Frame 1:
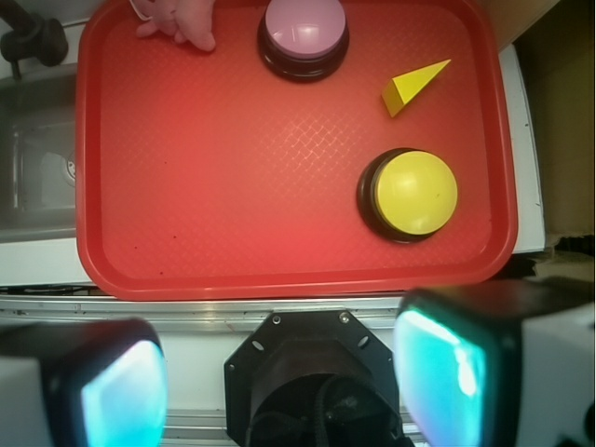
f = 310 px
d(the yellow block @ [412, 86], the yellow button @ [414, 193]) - 9.8 cm
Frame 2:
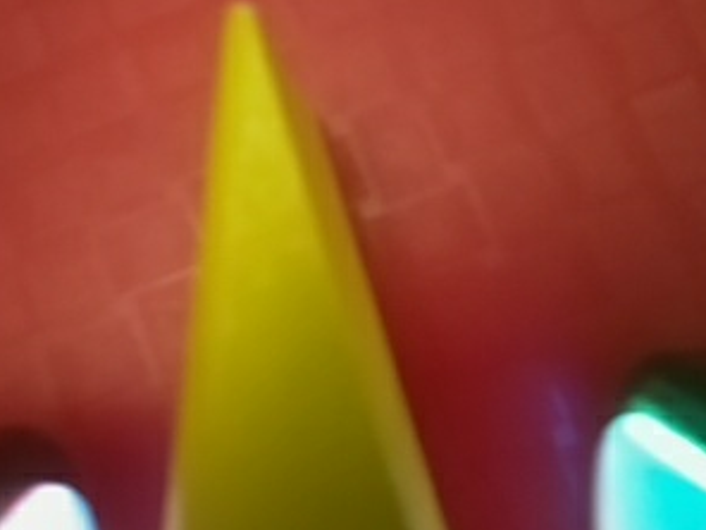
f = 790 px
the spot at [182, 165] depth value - 8.2 cm
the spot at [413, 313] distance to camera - 7.9 cm
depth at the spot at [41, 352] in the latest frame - 8.2 cm
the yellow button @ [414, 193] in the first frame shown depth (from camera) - 25.5 cm
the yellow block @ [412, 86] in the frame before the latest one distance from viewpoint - 26.6 cm
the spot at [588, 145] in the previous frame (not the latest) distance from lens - 25.2 cm
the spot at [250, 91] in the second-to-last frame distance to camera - 29.4 cm
